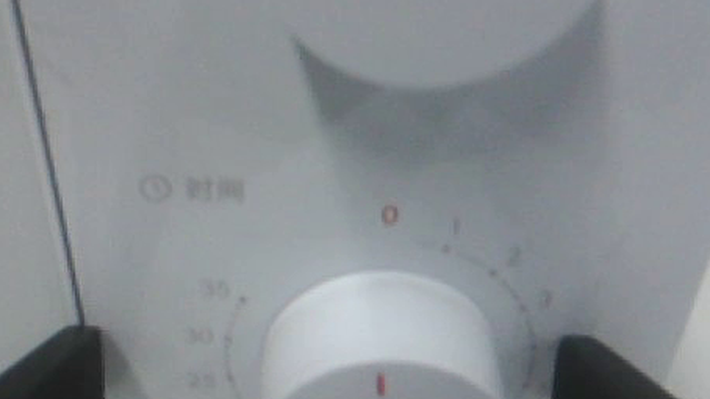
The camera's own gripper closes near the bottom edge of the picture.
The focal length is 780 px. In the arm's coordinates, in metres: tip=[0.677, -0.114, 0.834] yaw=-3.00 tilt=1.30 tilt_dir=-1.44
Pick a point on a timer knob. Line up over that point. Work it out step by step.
Timer knob: at (382, 388)
Where the gripper would land: (336, 386)
Offset right in the image ≈ 0.005 m
Offset up in the image ≈ -0.012 m
Image right, in the arm's axes = (cos(yaw), sin(yaw)) = (cos(-3.00), sin(-3.00)) = (-0.990, -0.141)
Image up, in the arm's axes = (-sin(yaw), cos(yaw)) = (0.141, -0.990)
Move = offset right × image right + offset up × image up = 0.005 × (-0.990, -0.141) + (-0.012) × (0.141, -0.990) = (-0.007, 0.011) m
New position = tip + move = (0.677, -0.114) + (-0.007, 0.011) = (0.670, -0.103) m
Distance to move = √((-0.007)² + 0.011²) = 0.013 m
Lined up to begin with (within 0.02 m)? 0.013 < 0.02, so yes
